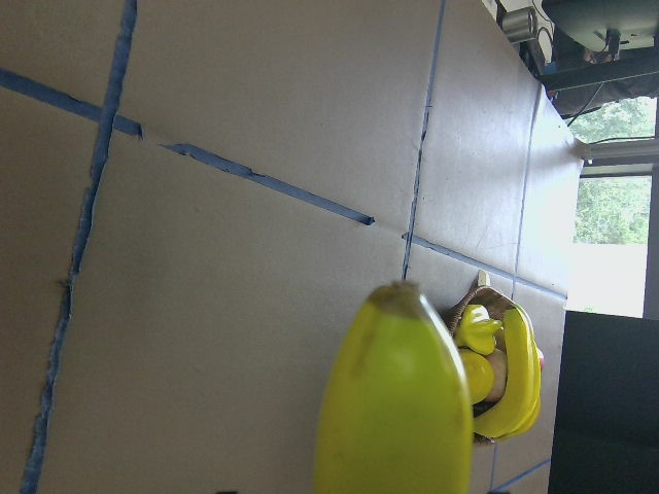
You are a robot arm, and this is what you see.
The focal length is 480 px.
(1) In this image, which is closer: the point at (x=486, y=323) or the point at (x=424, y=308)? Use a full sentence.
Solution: Of the point at (x=486, y=323) and the point at (x=424, y=308), the shallower in depth is the point at (x=424, y=308).
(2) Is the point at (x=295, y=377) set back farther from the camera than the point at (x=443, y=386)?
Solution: yes
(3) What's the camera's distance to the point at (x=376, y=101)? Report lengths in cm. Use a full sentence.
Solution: The camera is separated from the point at (x=376, y=101) by 54.2 cm.
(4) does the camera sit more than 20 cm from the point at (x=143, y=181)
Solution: yes
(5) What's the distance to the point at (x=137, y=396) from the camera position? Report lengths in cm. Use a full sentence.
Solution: The point at (x=137, y=396) appears at a camera distance of 33.6 cm.
